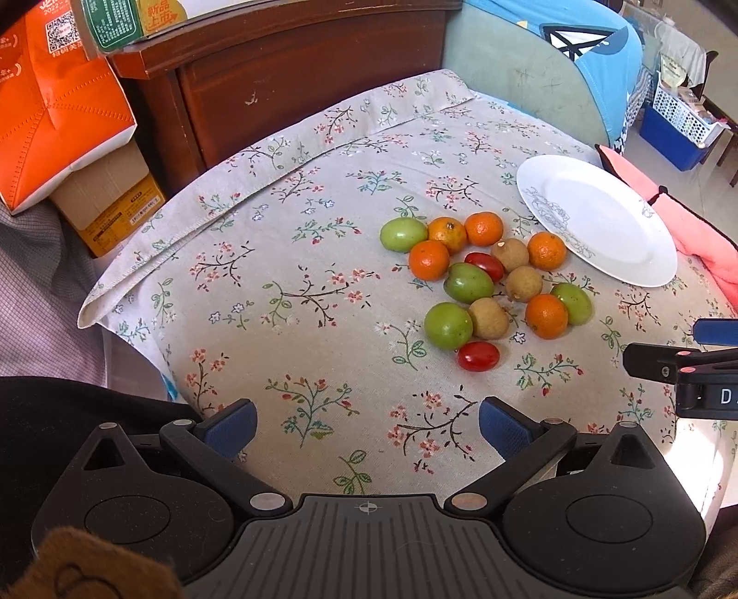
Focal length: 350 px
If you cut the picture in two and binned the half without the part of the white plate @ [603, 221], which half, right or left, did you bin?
left
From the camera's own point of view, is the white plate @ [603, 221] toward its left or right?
right
